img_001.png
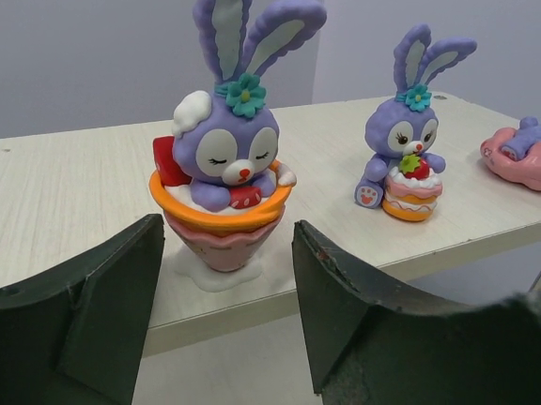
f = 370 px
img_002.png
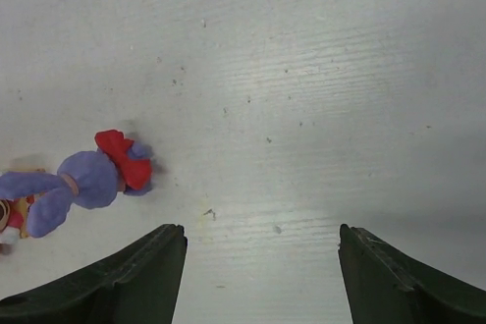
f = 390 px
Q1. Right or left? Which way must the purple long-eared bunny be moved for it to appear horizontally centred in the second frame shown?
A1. Right

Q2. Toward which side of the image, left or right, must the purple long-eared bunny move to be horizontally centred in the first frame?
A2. Left

